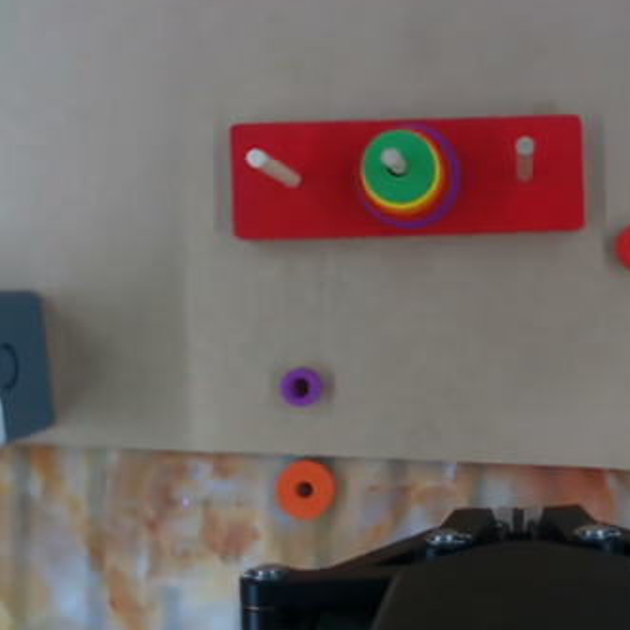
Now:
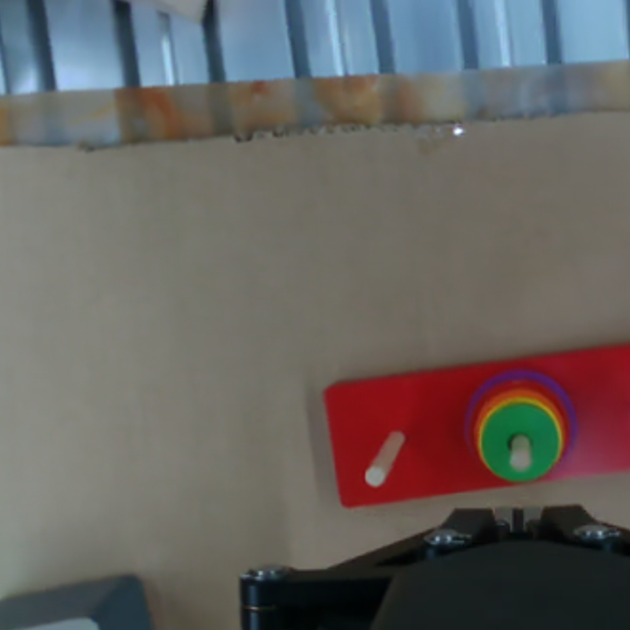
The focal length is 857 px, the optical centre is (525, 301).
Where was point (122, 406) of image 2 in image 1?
[47, 131]
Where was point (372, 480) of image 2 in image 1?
[252, 161]
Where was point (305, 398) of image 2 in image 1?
[213, 139]
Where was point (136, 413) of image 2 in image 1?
[58, 139]
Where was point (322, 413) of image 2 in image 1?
[226, 151]
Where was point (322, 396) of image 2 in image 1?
[228, 135]
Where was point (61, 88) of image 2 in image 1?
out of view
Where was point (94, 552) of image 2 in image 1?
[0, 266]
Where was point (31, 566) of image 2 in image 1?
out of view
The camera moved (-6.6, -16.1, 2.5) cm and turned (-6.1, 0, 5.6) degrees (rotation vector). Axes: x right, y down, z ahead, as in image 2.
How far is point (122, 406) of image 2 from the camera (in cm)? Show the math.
Same point in image 1: (47, 131)
Lens distortion: small
With the camera's turn undone = (47, 131) rotated by (6.1, 0, -5.6) degrees = (16, 83)
Disparity in y = 83 - 406 = -323 px
Pixels from centre = 83 - 301 = -218 px
Depth = (focal length * move down - pixels from centre * move ahead) / disparity = (857 * (-16.1) - (-218) * 2.5) / (-323) = (-13797.7 - (-545)) / (-323) = -13252.7 / (-323) = 41.0 cm
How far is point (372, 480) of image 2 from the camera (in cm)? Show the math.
Same point in image 1: (252, 161)
Lens distortion: small
With the camera's turn undone = (252, 161) rotated by (6.1, 0, -5.6) degrees = (229, 94)
Disparity in y = 94 - 480 = -386 px
Pixels from centre = 94 - 301 = -207 px
Depth = (focal length * move down - pixels from centre * move ahead) / disparity = (857 * (-16.1) - (-207) * 2.5) / (-386) = (-13797.7 - (-517.5)) / (-386) = -13280.2 / (-386) = 34.4 cm
